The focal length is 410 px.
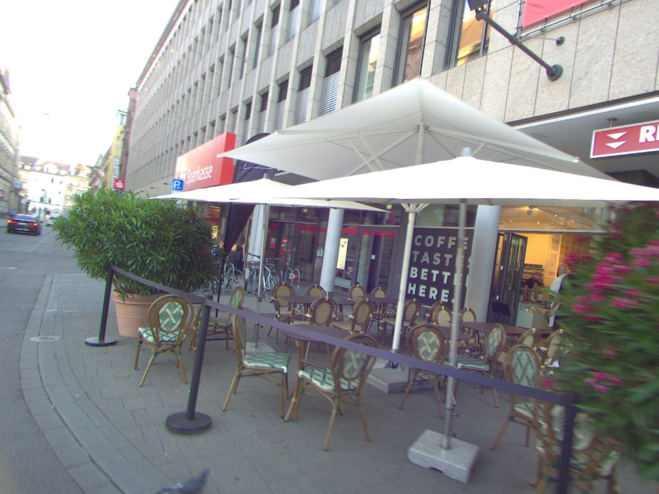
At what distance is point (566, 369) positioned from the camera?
22.4ft

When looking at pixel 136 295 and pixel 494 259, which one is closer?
pixel 136 295

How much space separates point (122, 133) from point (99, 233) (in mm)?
70373

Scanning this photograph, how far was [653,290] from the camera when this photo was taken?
1530 millimetres

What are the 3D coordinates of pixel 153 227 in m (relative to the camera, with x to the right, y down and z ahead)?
(-2.38, -0.25, 5.61)

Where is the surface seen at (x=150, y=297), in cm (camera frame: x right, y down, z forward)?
(-238, 64, 551)

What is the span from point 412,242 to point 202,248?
2.95 meters

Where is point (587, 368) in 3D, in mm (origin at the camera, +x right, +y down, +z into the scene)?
(4418, 2010, 6737)

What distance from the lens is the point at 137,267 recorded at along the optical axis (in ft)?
17.3

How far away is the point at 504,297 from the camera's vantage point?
33.1 feet

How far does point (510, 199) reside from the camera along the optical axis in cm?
179

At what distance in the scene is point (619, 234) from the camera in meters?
1.85

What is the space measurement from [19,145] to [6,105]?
68.6ft

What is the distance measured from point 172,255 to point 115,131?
71.5m

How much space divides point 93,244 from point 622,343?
551 cm

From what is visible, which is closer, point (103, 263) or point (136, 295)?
point (103, 263)

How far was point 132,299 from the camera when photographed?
554 cm

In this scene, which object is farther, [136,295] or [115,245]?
[136,295]

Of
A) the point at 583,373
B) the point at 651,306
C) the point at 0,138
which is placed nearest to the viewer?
the point at 651,306

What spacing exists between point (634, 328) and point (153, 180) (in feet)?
126

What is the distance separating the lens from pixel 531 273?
14036mm

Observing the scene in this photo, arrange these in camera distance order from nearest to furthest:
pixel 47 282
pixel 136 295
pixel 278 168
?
pixel 136 295
pixel 278 168
pixel 47 282

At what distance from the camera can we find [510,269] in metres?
10.5
